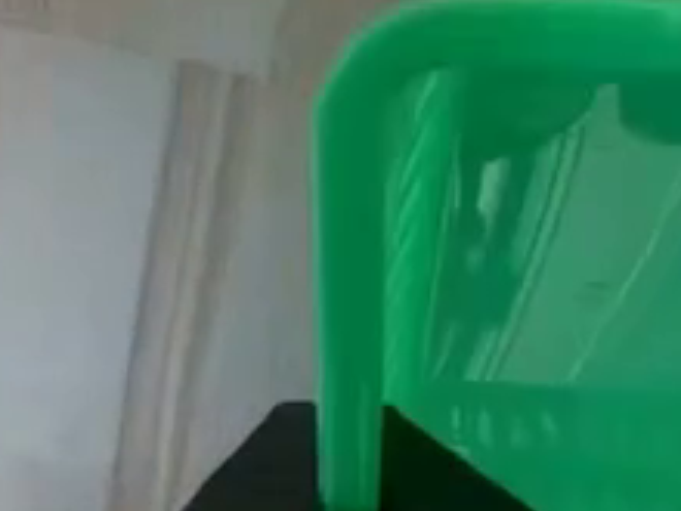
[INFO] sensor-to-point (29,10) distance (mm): 117
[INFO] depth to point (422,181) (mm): 122
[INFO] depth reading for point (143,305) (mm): 138
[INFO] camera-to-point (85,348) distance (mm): 142
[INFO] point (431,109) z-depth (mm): 118
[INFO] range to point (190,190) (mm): 129
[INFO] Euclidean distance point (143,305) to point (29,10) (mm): 43
